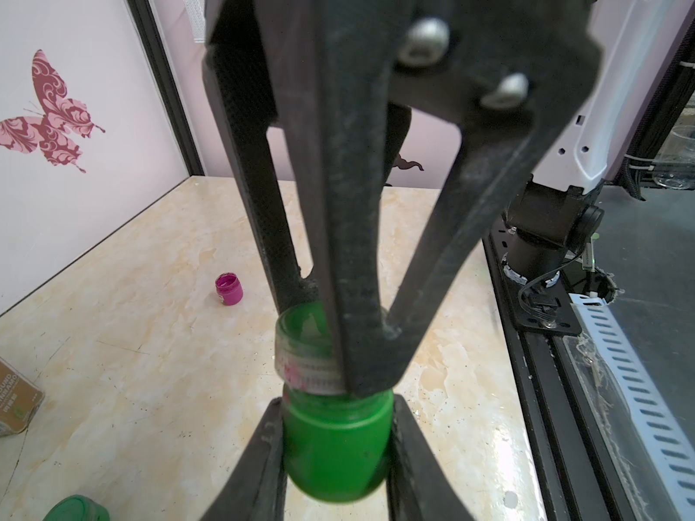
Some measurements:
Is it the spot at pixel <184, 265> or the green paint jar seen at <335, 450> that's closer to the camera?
the green paint jar seen at <335, 450>
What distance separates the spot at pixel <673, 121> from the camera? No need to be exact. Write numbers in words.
fifty-five centimetres
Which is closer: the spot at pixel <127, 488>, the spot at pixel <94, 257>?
the spot at pixel <127, 488>
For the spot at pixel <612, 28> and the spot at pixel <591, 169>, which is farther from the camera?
the spot at pixel <591, 169>
